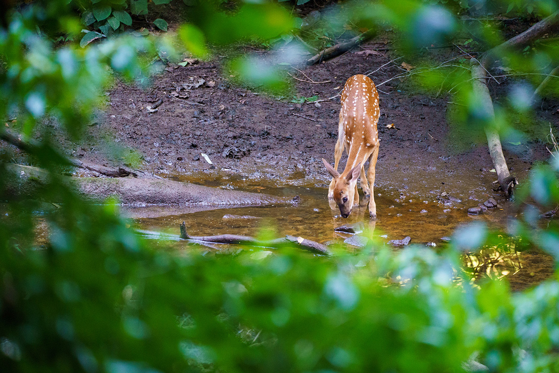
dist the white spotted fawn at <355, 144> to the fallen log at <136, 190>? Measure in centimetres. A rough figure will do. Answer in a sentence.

The straight-line distance between the white spotted fawn at <355, 144> and the fallen log at <136, 190> is 108cm.

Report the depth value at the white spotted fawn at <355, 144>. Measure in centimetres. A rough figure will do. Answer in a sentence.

The z-distance from the camera to the white spotted fawn at <355, 144> is 332cm.

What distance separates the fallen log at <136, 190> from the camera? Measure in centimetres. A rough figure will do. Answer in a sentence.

The scene depth at the fallen log at <136, 190> is 316cm.

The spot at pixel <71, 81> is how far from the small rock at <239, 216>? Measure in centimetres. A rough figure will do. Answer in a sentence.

The small rock at <239, 216> and the spot at pixel <71, 81> are 170cm apart.

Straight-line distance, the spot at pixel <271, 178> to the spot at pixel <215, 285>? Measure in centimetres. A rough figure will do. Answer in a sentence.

Measured in 3D, the distance from the spot at pixel <271, 178> to the spot at pixel <215, 285> is 227cm.

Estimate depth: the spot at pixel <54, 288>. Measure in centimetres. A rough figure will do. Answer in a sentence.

The camera is separated from the spot at pixel <54, 288> by 129cm.

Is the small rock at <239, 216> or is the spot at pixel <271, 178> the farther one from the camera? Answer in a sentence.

From the camera's viewpoint, the farther of the small rock at <239, 216> and the spot at pixel <271, 178> is the spot at pixel <271, 178>.

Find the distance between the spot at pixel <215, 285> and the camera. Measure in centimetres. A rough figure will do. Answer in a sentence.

The distance between the lens and the spot at pixel <215, 285> is 132cm.

